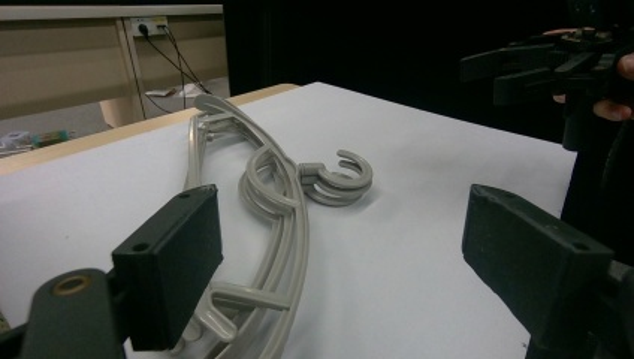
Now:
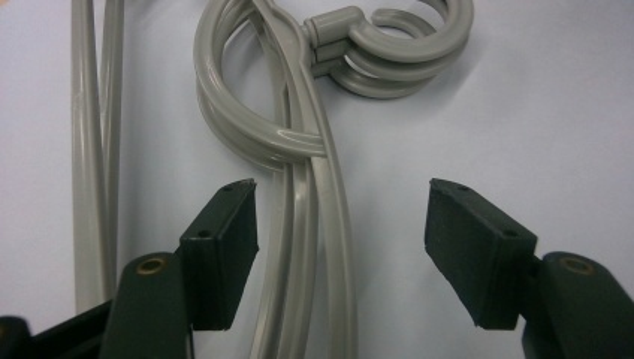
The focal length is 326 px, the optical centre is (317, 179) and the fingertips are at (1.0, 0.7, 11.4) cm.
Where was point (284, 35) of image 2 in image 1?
[289, 167]
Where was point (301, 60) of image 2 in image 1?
[296, 176]
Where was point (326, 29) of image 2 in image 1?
[308, 168]
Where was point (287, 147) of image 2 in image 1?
[284, 202]
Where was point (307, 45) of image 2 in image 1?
[299, 172]
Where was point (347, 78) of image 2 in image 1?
[315, 194]
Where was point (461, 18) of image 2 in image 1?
[368, 176]
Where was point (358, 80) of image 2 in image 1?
[320, 196]
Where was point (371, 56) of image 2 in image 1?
[327, 183]
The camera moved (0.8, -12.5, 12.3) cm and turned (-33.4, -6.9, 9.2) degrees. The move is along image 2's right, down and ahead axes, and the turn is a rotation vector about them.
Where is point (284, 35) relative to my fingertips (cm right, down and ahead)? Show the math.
Same point in image 1: (289, 167)
Lens distortion: small
With the camera's turn undone = (289, 167) rotated by (33.4, 6.9, -9.2) degrees = (308, -50)
Shift in y = -50 − 35 = -85 px
Pixels from centre = -50 − 179 = -229 px
Depth = (focal length × move down − pixels from centre × move ahead) ÷ shift = (326 × (-12.5) − (-229) × 12.3) ÷ (-85) = (-4075 − (-2816.7)) ÷ (-85) = -1258.3 ÷ (-85) = 14.8 cm
Right of the camera = (x − centre x) × depth ÷ focal length = (284 − 317) × 14.8 ÷ 326 = -1.5 cm
Down from the camera = (y − centre y) × depth ÷ focal length = (35 − 179) × 14.8 ÷ 326 = -6.5 cm
From the fingertips = (right, down, depth) − fingertips = (-1.5, -6.5, 14.8) − (1.0, 0.7, 11.4) = (-2.5, -7.2, 3.4) cm
Between the fingers? no
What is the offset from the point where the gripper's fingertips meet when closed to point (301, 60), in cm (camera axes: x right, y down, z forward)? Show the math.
Same point in image 1: (296, 176)
Lens distortion: small
With the camera's turn undone = (296, 176) rotated by (33.4, 6.9, -9.2) degrees = (318, -38)
Shift in y = -38 − 60 = -98 px
Pixels from centre = -38 − 179 = -217 px
Depth = (focal length × move down − pixels from centre × move ahead) ÷ shift = (326 × (-12.5) − (-217) × 12.3) ÷ (-98) = (-4075 − (-2669.1)) ÷ (-98) = -1405.9 ÷ (-98) = 14.3 cm
Right of the camera = (x − centre x) × depth ÷ focal length = (301 − 317) × 14.3 ÷ 326 = -0.7 cm
Down from the camera = (y − centre y) × depth ÷ focal length = (60 − 179) × 14.3 ÷ 326 = -5.2 cm
From the fingertips = (right, down, depth) − fingertips = (-0.7, -5.2, 14.3) − (1.0, 0.7, 11.4) = (-1.7, -5.9, 2.9) cm
Between the fingers? no
